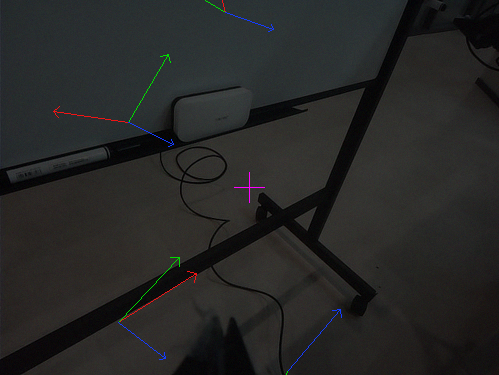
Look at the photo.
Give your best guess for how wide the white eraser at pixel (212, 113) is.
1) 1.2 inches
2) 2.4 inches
2
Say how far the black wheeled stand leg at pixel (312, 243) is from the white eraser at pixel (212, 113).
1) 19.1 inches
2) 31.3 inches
2
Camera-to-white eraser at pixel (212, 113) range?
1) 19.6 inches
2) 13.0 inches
1
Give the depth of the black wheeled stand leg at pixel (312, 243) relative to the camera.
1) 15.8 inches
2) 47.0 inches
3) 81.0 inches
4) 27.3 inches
2
